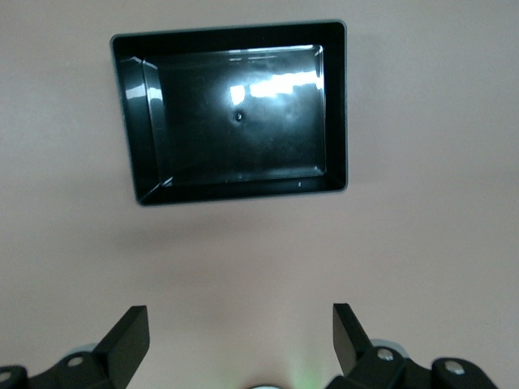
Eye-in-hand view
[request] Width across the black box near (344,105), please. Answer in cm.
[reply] 33.4
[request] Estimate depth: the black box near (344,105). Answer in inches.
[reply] 18.2
